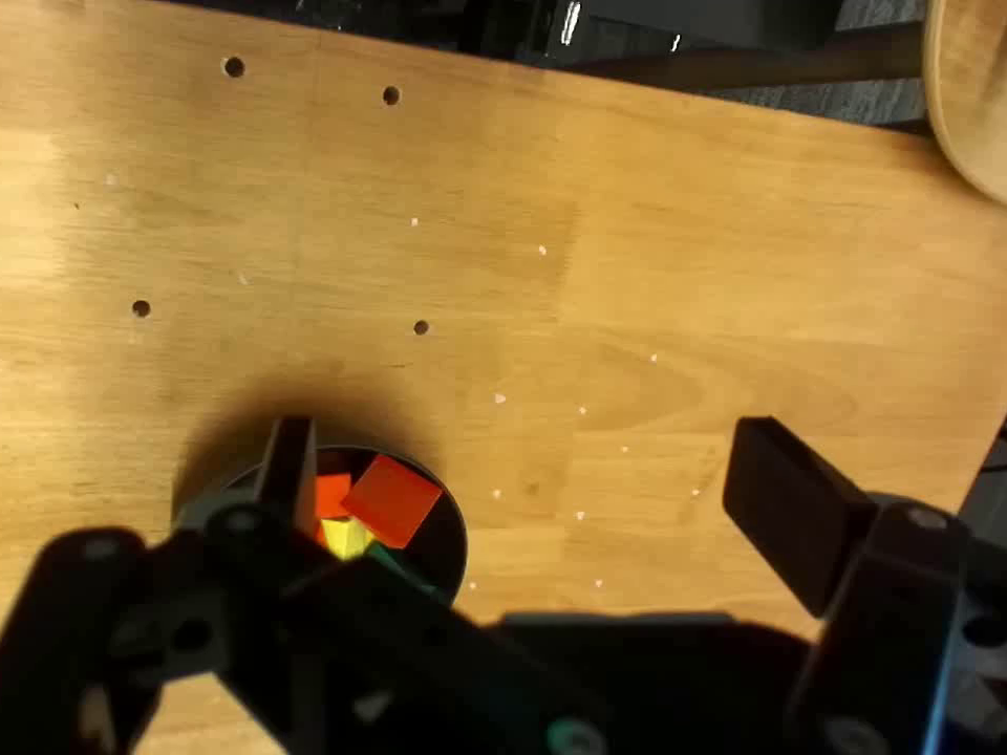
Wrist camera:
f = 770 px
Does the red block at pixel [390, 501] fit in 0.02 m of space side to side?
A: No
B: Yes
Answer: A: No
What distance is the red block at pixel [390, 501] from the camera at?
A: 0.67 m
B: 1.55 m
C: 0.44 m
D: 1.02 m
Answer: C: 0.44 m
